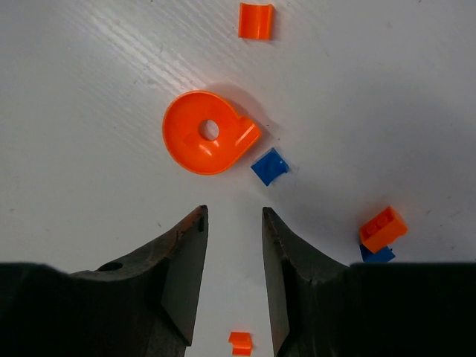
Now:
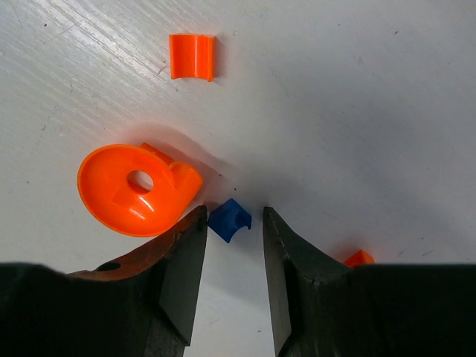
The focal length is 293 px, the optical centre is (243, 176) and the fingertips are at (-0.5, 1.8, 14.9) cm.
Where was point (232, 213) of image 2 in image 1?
[271, 161]
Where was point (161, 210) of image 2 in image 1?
[219, 155]
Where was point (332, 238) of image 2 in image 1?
[363, 193]
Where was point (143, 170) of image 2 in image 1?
[213, 119]
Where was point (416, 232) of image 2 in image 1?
[442, 190]
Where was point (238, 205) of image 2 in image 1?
[277, 154]
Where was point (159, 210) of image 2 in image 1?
[217, 156]
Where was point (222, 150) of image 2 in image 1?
[272, 102]
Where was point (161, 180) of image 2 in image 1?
[226, 130]
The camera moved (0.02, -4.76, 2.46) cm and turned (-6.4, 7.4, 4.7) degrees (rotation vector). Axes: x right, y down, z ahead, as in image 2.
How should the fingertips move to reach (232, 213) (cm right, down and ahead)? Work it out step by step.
Same point in image 1: (271, 161)
Lens distortion: small
Corrected for the turn = (271, 161) rotated by (6.4, -7.4, -4.7) degrees = (230, 127)
Parallax in y = 127 − 213 = -86 px
Pixels from centre = 127 − 176 = -49 px
Depth = (focal length × move down − pixels from centre × move ahead) ÷ parallax = (293 × (-4.76) − (-49) × 2.46) ÷ (-86) = (-1394.68 − (-120.54)) ÷ (-86) = -1274.14 ÷ (-86) = 14.8 cm
Right of the camera = (x − centre x) × depth ÷ focal length = (232 − 243) × 14.8 ÷ 293 = -0.6 cm
Down from the camera = (y − centre y) × depth ÷ focal length = (213 − 176) × 14.8 ÷ 293 = 1.9 cm
From the fingertips = (right, down, depth) − fingertips = (-0.6, 1.9, 14.8) − (-0.5, 1.8, 14.9) = (-0.1, 0.1, -0.1) cm
Between the fingers? yes
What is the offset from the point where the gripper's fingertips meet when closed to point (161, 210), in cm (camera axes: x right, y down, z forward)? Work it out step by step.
Same point in image 1: (219, 155)
Lens distortion: small
Corrected for the turn = (219, 155) rotated by (6.4, -7.4, -4.7) degrees = (177, 125)
Parallax in y = 125 − 210 = -85 px
Pixels from centre = 125 − 176 = -51 px
Depth = (focal length × move down − pixels from centre × move ahead) ÷ parallax = (293 × (-4.76) − (-51) × 2.46) ÷ (-85) = (-1394.68 − (-125.46)) ÷ (-85) = -1269.22 ÷ (-85) = 14.9 cm
Right of the camera = (x − centre x) × depth ÷ focal length = (161 − 243) × 14.9 ÷ 293 = -4.2 cm
Down from the camera = (y − centre y) × depth ÷ focal length = (210 − 176) × 14.9 ÷ 293 = 1.7 cm
From the fingertips = (right, down, depth) − fingertips = (-4.2, 1.7, 14.9) − (-0.5, 1.8, 14.9) = (-3.7, -0.1, 0.0) cm
Between the fingers? maybe
